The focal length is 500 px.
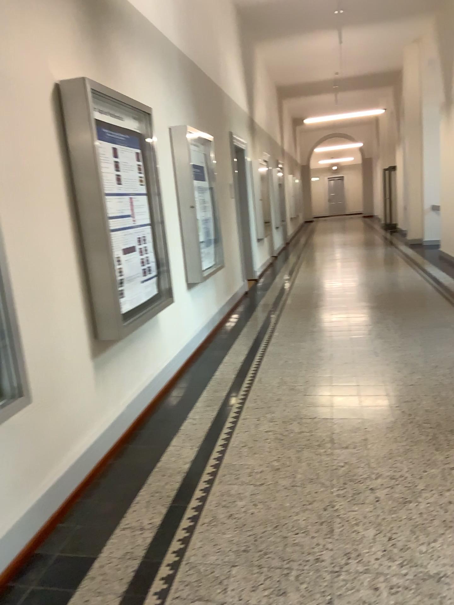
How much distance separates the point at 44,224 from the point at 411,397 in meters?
2.65

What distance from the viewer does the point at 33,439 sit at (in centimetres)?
238

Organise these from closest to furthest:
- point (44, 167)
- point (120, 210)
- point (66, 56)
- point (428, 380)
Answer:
1. point (44, 167)
2. point (66, 56)
3. point (120, 210)
4. point (428, 380)

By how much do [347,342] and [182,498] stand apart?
2.78 metres

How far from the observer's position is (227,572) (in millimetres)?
2043

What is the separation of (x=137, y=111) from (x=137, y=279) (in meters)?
1.22

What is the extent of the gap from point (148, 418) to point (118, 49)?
2649 mm

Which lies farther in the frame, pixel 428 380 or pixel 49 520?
pixel 428 380

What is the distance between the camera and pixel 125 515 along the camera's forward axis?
2.48 m

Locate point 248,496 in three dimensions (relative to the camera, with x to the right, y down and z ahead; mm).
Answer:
(103, 987, 2545)

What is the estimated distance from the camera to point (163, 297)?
13.5ft

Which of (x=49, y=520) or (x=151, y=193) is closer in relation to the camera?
(x=49, y=520)

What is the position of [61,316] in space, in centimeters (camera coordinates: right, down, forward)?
(-88, 8, 268)

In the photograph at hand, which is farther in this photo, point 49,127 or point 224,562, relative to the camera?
point 49,127

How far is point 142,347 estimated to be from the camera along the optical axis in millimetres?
3801

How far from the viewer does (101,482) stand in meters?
2.80

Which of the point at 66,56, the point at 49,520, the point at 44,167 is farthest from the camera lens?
the point at 66,56

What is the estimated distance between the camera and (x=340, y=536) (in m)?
2.19

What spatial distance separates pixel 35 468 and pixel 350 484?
5.09ft

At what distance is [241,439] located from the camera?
124 inches

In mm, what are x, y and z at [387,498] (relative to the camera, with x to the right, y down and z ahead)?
(772, 957, 2436)

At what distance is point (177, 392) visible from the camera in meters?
4.09

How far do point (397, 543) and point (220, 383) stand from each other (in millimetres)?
2206
